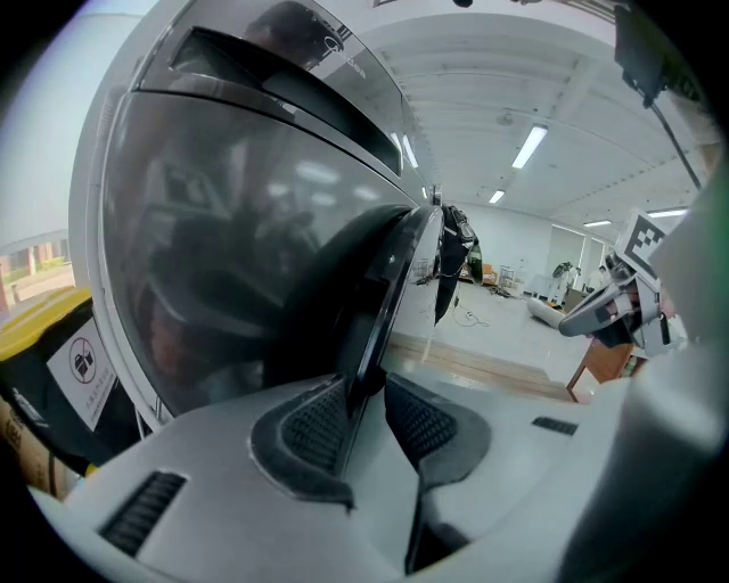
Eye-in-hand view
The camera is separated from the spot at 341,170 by 3.7 inches.
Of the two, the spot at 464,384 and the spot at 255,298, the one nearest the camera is the spot at 255,298.
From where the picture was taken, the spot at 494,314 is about 102.5 inches away.
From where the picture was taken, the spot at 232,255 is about 2.4 inches away.
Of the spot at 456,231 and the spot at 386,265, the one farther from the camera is the spot at 456,231.
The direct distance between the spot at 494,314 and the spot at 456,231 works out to 82.2 inches.
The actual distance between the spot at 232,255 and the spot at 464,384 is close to 41.3 inches.
